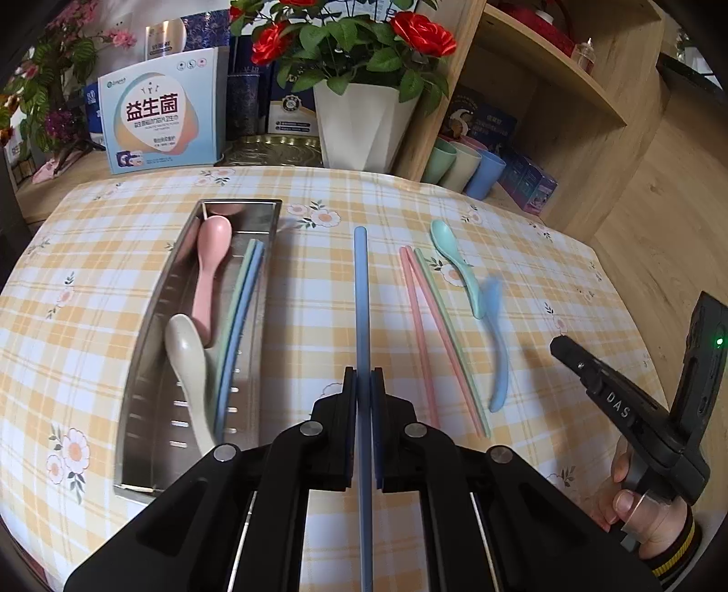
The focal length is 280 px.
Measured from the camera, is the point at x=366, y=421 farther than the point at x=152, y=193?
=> No
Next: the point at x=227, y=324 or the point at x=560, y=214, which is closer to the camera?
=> The point at x=227, y=324.
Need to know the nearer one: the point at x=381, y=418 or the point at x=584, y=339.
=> The point at x=381, y=418 is closer to the camera.
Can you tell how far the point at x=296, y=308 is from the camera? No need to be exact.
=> Looks like 247 millimetres.
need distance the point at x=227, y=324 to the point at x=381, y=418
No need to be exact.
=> Approximately 179 millimetres.
